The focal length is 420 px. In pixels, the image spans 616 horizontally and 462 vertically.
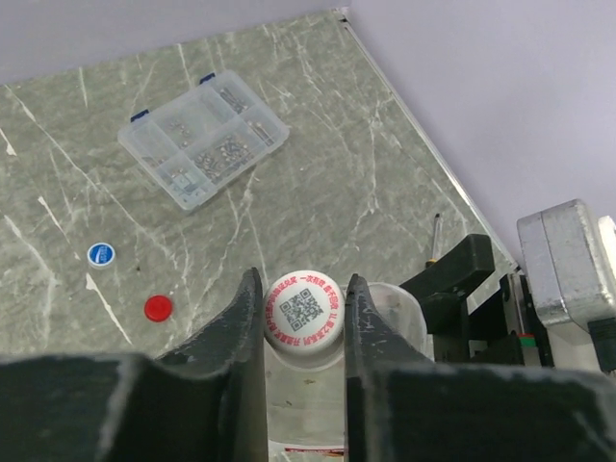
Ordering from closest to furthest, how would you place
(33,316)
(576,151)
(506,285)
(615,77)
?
1. (506,285)
2. (33,316)
3. (615,77)
4. (576,151)

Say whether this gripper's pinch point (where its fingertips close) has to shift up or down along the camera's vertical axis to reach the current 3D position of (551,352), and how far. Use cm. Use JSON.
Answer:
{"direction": "down", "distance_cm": 3.2}

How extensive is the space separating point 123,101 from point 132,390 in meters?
0.65

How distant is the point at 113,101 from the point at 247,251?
283mm

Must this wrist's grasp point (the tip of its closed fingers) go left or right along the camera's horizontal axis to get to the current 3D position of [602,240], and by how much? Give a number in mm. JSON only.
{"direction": "right", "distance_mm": 94}

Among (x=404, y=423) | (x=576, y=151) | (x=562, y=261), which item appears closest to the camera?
(x=404, y=423)

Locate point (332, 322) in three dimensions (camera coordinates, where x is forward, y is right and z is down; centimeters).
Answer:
(9.6, 0.6, 2.1)

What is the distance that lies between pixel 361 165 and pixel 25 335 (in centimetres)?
52.3

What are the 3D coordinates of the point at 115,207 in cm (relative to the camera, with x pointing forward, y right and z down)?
(54.9, -24.8, -3.0)

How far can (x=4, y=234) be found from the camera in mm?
496

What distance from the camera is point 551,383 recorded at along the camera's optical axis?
33 millimetres

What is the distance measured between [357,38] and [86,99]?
0.51 m

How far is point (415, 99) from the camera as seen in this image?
32.47 inches

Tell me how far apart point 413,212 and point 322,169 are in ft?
0.58

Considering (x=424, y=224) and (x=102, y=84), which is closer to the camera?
(x=102, y=84)

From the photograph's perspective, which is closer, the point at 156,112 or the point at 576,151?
the point at 156,112

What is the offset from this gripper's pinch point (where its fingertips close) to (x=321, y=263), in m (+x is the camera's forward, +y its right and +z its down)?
(0.475, 0.019, 0.030)

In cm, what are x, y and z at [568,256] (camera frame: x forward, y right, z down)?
(13.2, 8.7, 0.8)

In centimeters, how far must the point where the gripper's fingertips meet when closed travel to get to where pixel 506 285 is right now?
10.3

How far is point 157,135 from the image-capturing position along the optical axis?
0.56m

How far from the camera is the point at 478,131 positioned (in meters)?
0.75

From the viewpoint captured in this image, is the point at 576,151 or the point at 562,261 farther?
the point at 576,151

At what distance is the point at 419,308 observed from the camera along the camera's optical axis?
22.2 cm

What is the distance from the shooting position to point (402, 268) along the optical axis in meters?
0.67

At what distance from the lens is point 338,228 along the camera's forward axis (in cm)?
65.4

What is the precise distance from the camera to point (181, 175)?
1.876 ft

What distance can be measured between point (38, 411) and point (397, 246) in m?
0.67
